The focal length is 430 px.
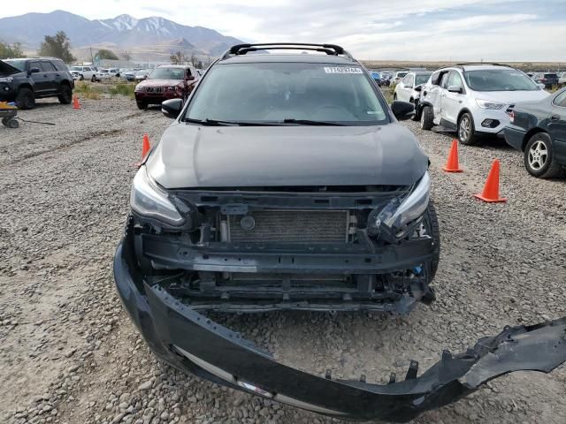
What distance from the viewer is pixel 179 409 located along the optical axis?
7.45 feet

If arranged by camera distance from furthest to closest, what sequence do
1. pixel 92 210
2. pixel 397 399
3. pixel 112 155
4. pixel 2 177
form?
pixel 112 155 → pixel 2 177 → pixel 92 210 → pixel 397 399

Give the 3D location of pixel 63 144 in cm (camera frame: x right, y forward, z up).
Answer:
(-497, 980, 153)

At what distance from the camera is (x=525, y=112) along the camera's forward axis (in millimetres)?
7109

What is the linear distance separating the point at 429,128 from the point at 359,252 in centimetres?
1098

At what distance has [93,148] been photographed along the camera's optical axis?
9258 millimetres

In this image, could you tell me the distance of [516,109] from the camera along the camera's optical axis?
740 centimetres

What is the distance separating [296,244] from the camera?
237cm

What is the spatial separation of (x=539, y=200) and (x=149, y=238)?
5437 millimetres

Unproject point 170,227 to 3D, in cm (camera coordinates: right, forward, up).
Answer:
(-61, 233, -8)

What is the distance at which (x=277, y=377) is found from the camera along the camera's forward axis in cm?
173

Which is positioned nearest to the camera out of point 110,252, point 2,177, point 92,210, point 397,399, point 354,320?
point 397,399

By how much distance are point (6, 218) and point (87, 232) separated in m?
1.21

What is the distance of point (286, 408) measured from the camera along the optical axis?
2.29 meters

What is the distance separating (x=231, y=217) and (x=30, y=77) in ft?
54.4

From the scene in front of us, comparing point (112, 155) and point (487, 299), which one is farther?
point (112, 155)

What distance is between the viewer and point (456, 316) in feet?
10.3

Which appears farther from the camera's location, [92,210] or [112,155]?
[112,155]

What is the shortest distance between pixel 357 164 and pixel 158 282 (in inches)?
50.9

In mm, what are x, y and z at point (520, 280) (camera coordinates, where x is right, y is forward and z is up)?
(1997, 3643, -576)

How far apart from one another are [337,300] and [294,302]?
0.24 meters

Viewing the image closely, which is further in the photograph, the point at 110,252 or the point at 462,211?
the point at 462,211

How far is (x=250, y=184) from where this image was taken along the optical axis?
230cm
